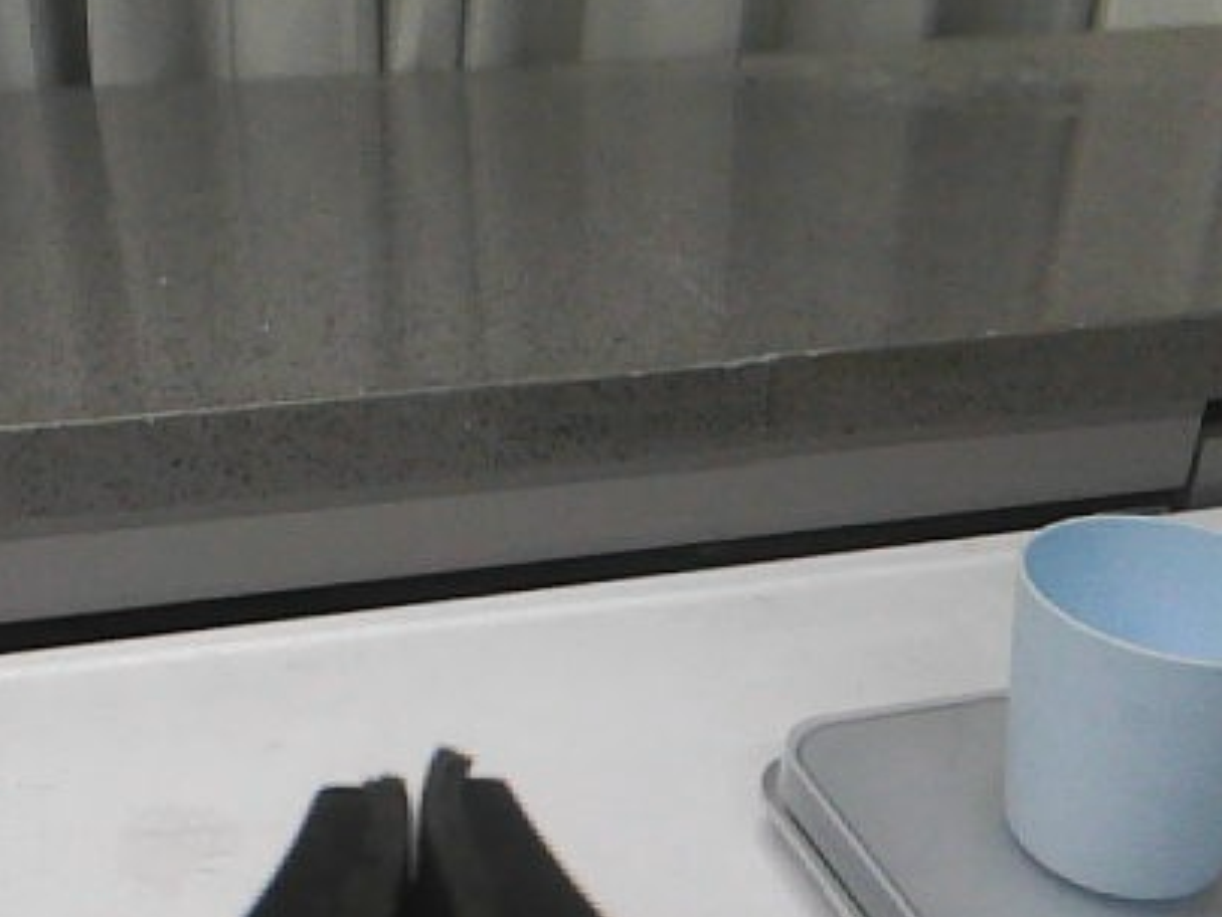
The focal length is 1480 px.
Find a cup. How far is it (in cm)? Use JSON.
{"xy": [1114, 701], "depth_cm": 36.8}
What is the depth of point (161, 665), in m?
0.579
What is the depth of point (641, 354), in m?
0.593
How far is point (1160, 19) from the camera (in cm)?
124.5
